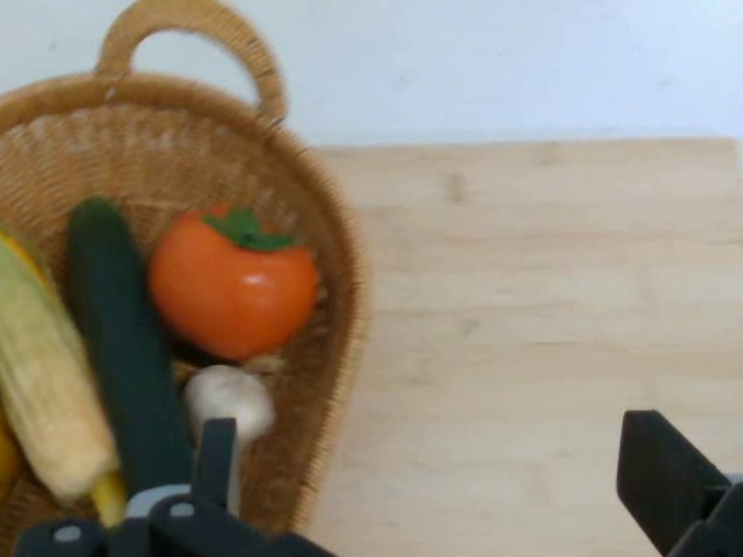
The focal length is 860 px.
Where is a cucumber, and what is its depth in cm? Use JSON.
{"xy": [129, 358], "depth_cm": 43.0}
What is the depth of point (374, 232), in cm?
54.0
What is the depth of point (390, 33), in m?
0.609
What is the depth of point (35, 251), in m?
0.507
